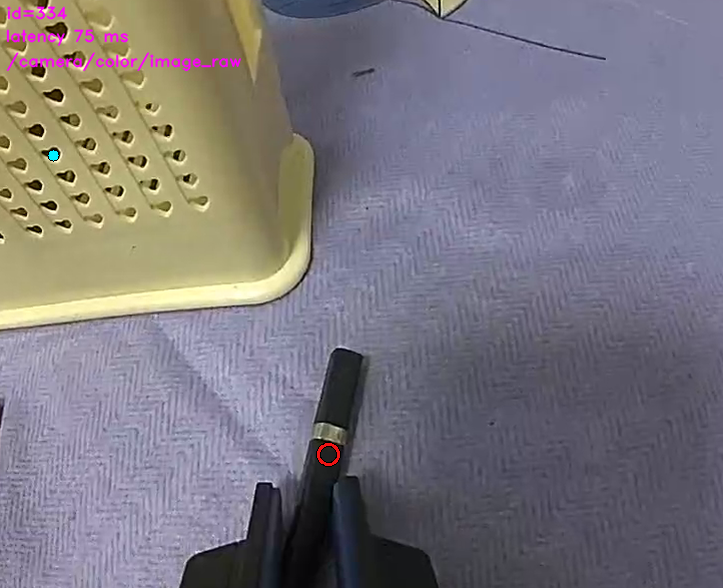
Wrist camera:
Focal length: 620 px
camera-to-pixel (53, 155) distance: 11.4cm
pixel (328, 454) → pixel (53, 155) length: 8.7cm
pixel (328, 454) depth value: 12.9cm
